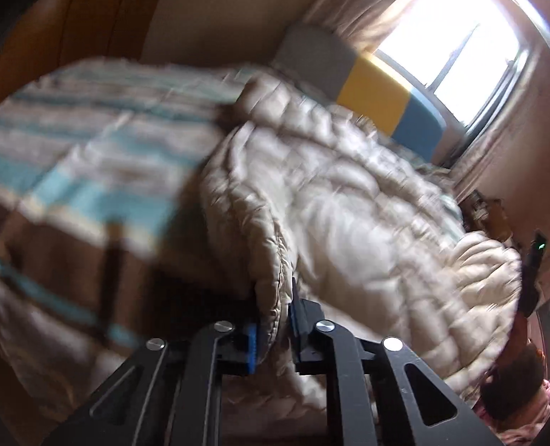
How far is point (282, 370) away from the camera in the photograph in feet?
0.31

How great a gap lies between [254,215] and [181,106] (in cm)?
29.7

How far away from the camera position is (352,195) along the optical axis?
0.26 metres

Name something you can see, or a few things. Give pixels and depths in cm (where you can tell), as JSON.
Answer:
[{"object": "bed cover", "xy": [80, 163]}, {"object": "coat", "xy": [345, 213], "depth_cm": 22.6}, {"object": "headboard", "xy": [377, 95], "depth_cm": 93.2}]

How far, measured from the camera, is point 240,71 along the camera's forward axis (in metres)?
0.67

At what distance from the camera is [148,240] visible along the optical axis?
0.460 feet

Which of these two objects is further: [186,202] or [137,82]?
[137,82]

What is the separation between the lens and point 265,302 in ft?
0.31

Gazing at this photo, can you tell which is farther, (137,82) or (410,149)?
(410,149)

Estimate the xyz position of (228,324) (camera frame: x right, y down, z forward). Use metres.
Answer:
(-0.018, 0.039, 0.078)

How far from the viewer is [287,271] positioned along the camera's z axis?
102 mm

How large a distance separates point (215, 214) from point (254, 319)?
0.230 feet

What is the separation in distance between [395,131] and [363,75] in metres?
0.37

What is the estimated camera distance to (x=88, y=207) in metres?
0.13

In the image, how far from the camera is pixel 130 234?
137mm

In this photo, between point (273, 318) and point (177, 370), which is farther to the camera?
point (273, 318)

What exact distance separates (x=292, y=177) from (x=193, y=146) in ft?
0.41

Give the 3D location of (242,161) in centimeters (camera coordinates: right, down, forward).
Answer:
(-3.0, -5.7, 19.7)
